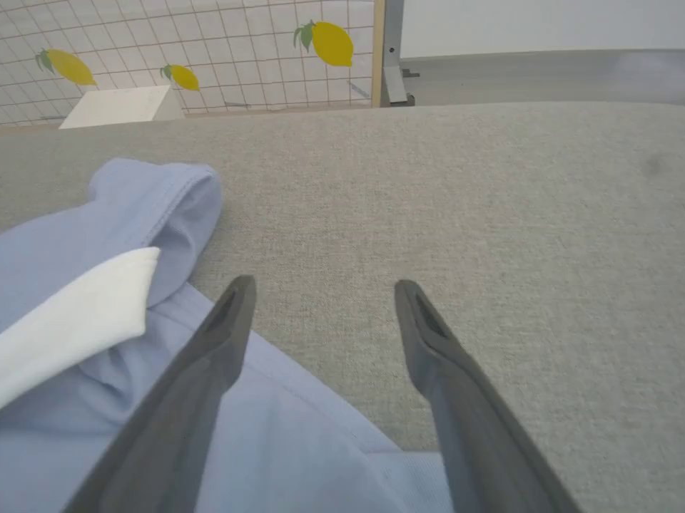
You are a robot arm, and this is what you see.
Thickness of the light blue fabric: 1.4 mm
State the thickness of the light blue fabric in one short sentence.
The light blue fabric is 1.4 mm thick.
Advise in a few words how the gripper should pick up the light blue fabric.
Pinch a raised fold and lift gently.
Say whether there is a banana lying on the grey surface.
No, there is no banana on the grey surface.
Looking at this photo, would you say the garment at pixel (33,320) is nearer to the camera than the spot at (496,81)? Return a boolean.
True
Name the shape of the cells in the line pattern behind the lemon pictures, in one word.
Square
